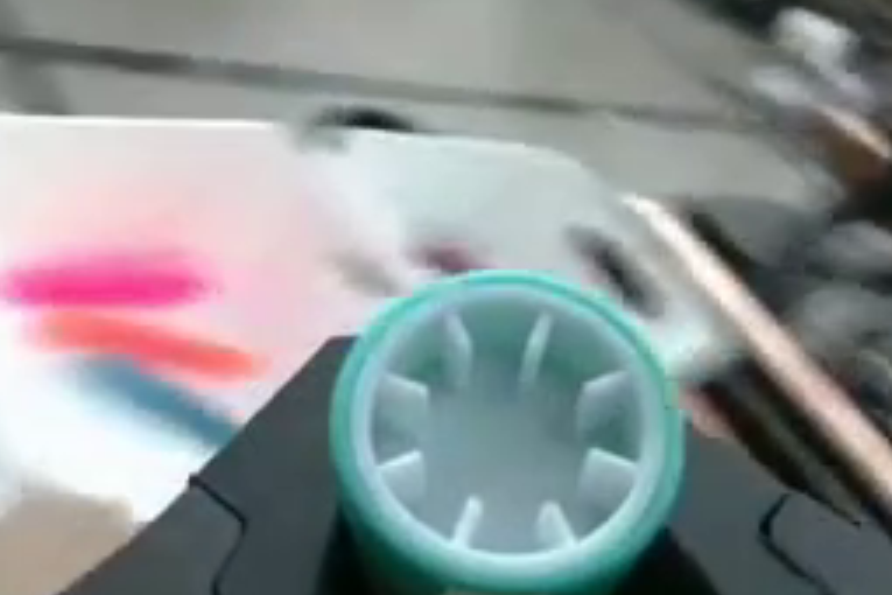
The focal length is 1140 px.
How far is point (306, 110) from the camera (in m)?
2.612
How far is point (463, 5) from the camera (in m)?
3.771
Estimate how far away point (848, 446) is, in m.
0.719
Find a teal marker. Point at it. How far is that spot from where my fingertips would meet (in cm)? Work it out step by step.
Where the fingertips would meet: pixel (469, 407), depth: about 11.0 cm
Teal marker: pixel (508, 421), depth: about 7.4 cm
Ahead = object depth - fingertip depth = 7.4 - 11.0 = -3.6 cm
Right of the fingertips: about -0.1 cm
Down from the fingertips: about -0.5 cm
Total distance = sqrt(ahead^2 + right^2 + down^2) = sqrt((-3.6)^2 + (-0.1)^2 + (-0.5)^2) = 3.6 cm
